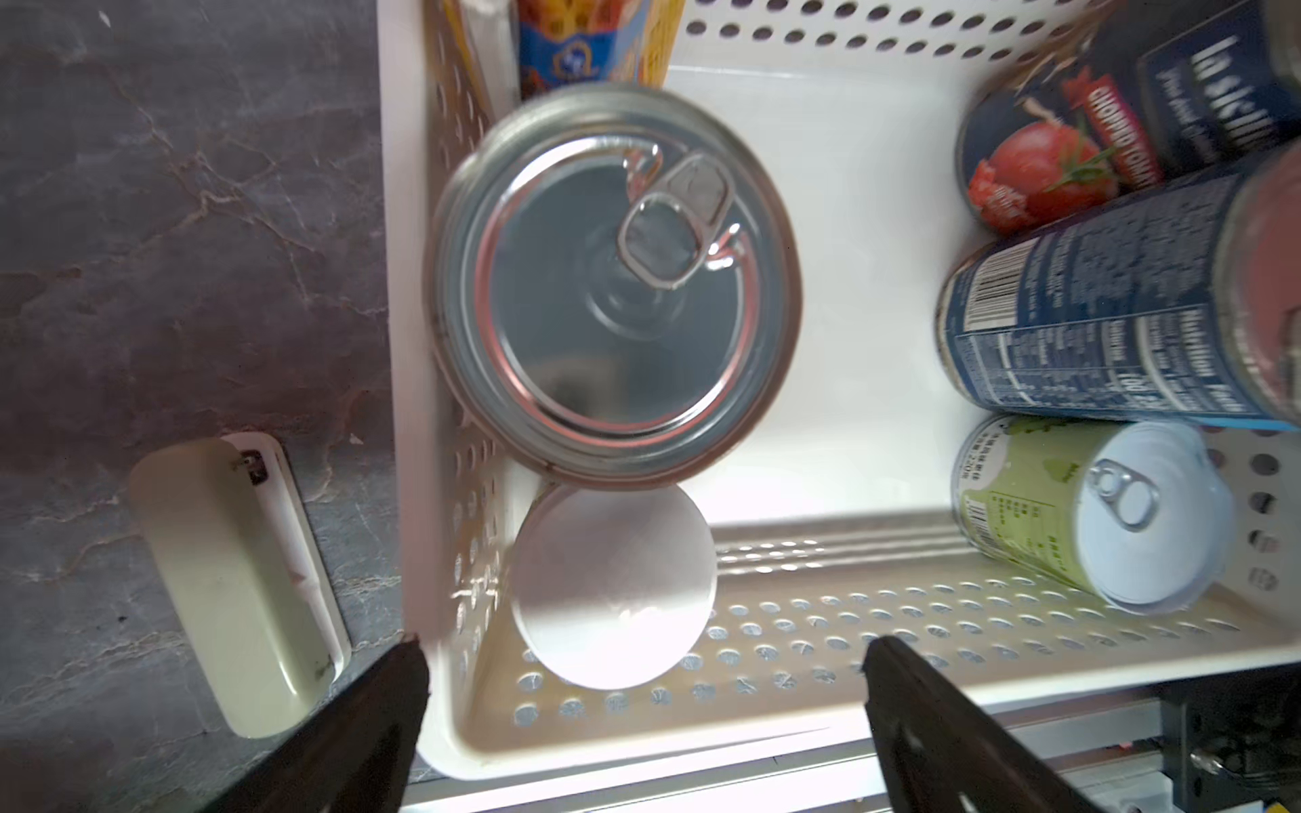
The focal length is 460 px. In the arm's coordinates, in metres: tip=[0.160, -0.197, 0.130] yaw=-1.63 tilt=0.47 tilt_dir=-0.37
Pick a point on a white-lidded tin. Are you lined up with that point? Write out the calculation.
White-lidded tin: pixel (612, 585)
Spot straight below the gripper: (621, 570)
Offset right in the picture ≈ -0.003 m
Offset up in the picture ≈ -0.004 m
Picture right, in the arm's axes = (cos(yaw), sin(yaw)) = (cos(-1.63), sin(-1.63)) = (-0.059, -0.998)
Picture up, in the arm's axes = (-sin(yaw), cos(yaw)) = (0.998, -0.059)
Move = offset right × picture right + offset up × picture up = -0.003 × (-0.059, -0.998) + (-0.004) × (0.998, -0.059) = (-0.004, 0.003) m
Goal = tip + move = (0.160, -0.197) + (-0.004, 0.003) = (0.156, -0.194) m
Length of the move = √((-0.004)² + 0.003²) = 0.005 m
Lined up (within 0.02 m)? 0.005 < 0.02, so yes
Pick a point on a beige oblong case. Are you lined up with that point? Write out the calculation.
Beige oblong case: pixel (233, 577)
Spot straight below the gripper: (621, 570)
Offset right in the picture ≈ -0.134 m
Offset up in the picture ≈ -0.008 m
Picture right, in the arm's axes = (cos(yaw), sin(yaw)) = (cos(-1.63), sin(-1.63)) = (-0.059, -0.998)
Picture up, in the arm's axes = (-sin(yaw), cos(yaw)) = (0.998, -0.059)
Move = offset right × picture right + offset up × picture up = -0.134 × (-0.059, -0.998) + (-0.008) × (0.998, -0.059) = (0.000, 0.134) m
Goal = tip + move = (0.160, -0.197) + (0.000, 0.134) = (0.160, -0.063) m
Length of the move = √(0.000² + 0.134²) = 0.134 m
Lined up (within 0.02 m)? 0.134 ≥ 0.02, so no
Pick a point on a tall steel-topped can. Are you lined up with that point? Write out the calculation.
Tall steel-topped can: pixel (616, 281)
Spot straight below the gripper: (621, 570)
Offset right in the picture ≈ -0.005 m
Offset up in the picture ≈ 0.078 m
Picture right, in the arm's axes = (cos(yaw), sin(yaw)) = (cos(-1.63), sin(-1.63)) = (-0.059, -0.998)
Picture up, in the arm's axes = (-sin(yaw), cos(yaw)) = (0.998, -0.059)
Move = offset right × picture right + offset up × picture up = -0.005 × (-0.059, -0.998) + 0.078 × (0.998, -0.059) = (0.078, 0.000) m
Goal = tip + move = (0.160, -0.197) + (0.078, 0.000) = (0.238, -0.197) m
Length of the move = √(0.078² + 0.000²) = 0.078 m
Lined up (within 0.02 m)? 0.078 ≥ 0.02, so no
